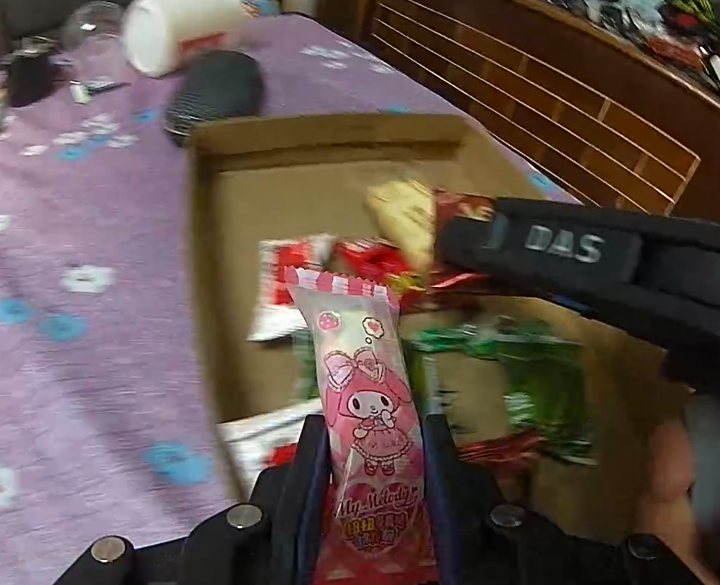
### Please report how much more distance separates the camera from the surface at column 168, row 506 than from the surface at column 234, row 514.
7.2 centimetres.

